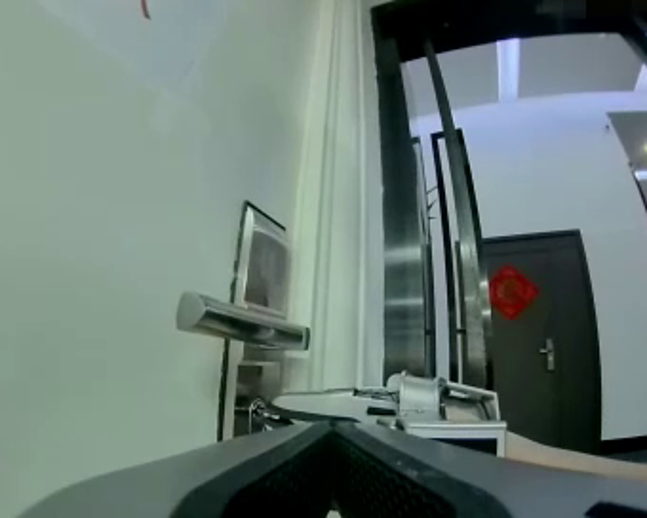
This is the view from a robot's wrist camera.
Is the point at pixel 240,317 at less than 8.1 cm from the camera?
no
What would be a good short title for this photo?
Low view of an indoor doorway
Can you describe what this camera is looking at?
This is a low, tilted view of an indoor space with pale walls, tall dark metal frames and a dark door at the right. A shiny cylindrical bar sticks out near the left wall, and some white equipment sits in the middle. Part of a grey and black device fills the bottom edge.
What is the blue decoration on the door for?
The decoration on the door is red, not blue, and what it's for isn't certain from the photo.
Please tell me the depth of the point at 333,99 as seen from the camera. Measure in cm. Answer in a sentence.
The z-distance from the camera to the point at 333,99 is 45.2 cm.
